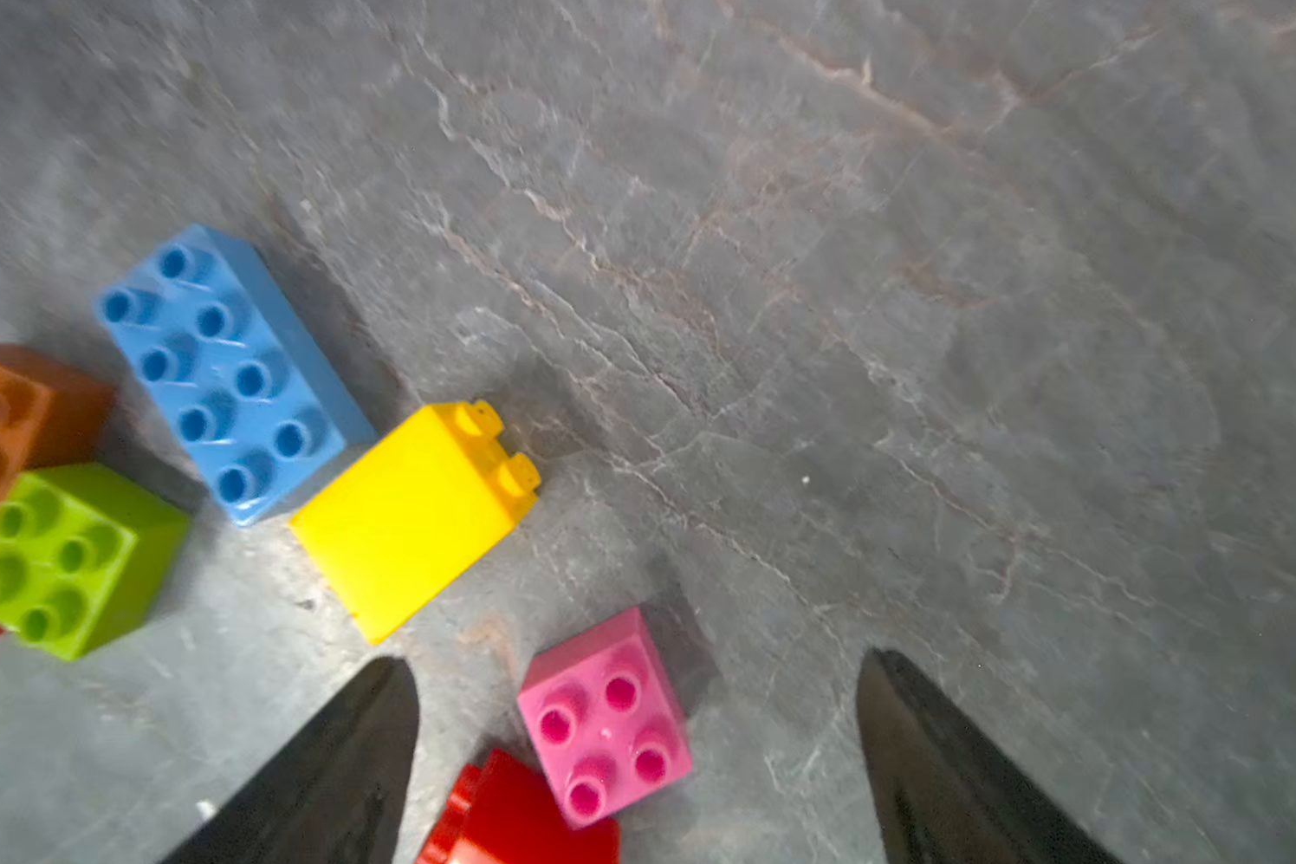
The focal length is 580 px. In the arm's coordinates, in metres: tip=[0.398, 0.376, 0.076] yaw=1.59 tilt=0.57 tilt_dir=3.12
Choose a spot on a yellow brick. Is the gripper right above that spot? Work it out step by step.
Yellow brick: at (411, 516)
Going straight down, the gripper lands at: (632, 579)
Error right in the picture ≈ -0.049 m
Error up in the picture ≈ 0.020 m
Picture right, in the arm's axes = (cos(yaw), sin(yaw)) = (cos(1.59), sin(1.59)) = (-0.019, 1.000)
Picture up, in the arm's axes = (-sin(yaw), cos(yaw)) = (-1.000, -0.019)
Move = error right × picture right + error up × picture up = -0.049 × (-0.019, 1.000) + 0.020 × (-1.000, -0.019) = (-0.019, -0.049) m
Goal = tip + move = (0.398, 0.376) + (-0.019, -0.049) = (0.379, 0.327) m
Distance to move = √((-0.019)² + (-0.049)²) = 0.053 m
Lined up (within 0.02 m)? 0.053 ≥ 0.02, so no
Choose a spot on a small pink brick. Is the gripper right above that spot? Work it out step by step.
Small pink brick: at (605, 719)
Going straight down, the gripper lands at: (632, 579)
Error right in the picture ≈ -0.006 m
Error up in the picture ≈ -0.026 m
Picture right, in the arm's axes = (cos(yaw), sin(yaw)) = (cos(1.59), sin(1.59)) = (-0.019, 1.000)
Picture up, in the arm's axes = (-sin(yaw), cos(yaw)) = (-1.000, -0.019)
Move = error right × picture right + error up × picture up = -0.006 × (-0.019, 1.000) + (-0.026) × (-1.000, -0.019) = (0.026, -0.006) m
Goal = tip + move = (0.398, 0.376) + (0.026, -0.006) = (0.424, 0.370) m
Distance to move = √(0.026² + (-0.006)²) = 0.027 m
Lined up (within 0.02 m)? 0.027 ≥ 0.02, so no
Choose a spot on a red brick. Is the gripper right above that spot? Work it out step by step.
Red brick: at (521, 822)
Going straight down, the gripper lands at: (632, 579)
Error right in the picture ≈ -0.026 m
Error up in the picture ≈ -0.048 m
Picture right, in the arm's axes = (cos(yaw), sin(yaw)) = (cos(1.59), sin(1.59)) = (-0.019, 1.000)
Picture up, in the arm's axes = (-sin(yaw), cos(yaw)) = (-1.000, -0.019)
Move = error right × picture right + error up × picture up = -0.026 × (-0.019, 1.000) + (-0.048) × (-1.000, -0.019) = (0.048, -0.025) m
Goal = tip + move = (0.398, 0.376) + (0.048, -0.025) = (0.446, 0.351) m
Distance to move = √(0.048² + (-0.025)²) = 0.054 m
Lined up (within 0.02 m)? 0.054 ≥ 0.02, so no
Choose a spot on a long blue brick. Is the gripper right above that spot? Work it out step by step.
Long blue brick: at (227, 373)
Going straight down, the gripper lands at: (632, 579)
Error right in the picture ≈ -0.097 m
Error up in the picture ≈ 0.049 m
Picture right, in the arm's axes = (cos(yaw), sin(yaw)) = (cos(1.59), sin(1.59)) = (-0.019, 1.000)
Picture up, in the arm's axes = (-sin(yaw), cos(yaw)) = (-1.000, -0.019)
Move = error right × picture right + error up × picture up = -0.097 × (-0.019, 1.000) + 0.049 × (-1.000, -0.019) = (-0.047, -0.098) m
Goal = tip + move = (0.398, 0.376) + (-0.047, -0.098) = (0.351, 0.278) m
Distance to move = √((-0.047)² + (-0.098)²) = 0.109 m
Lined up (within 0.02 m)? 0.109 ≥ 0.02, so no
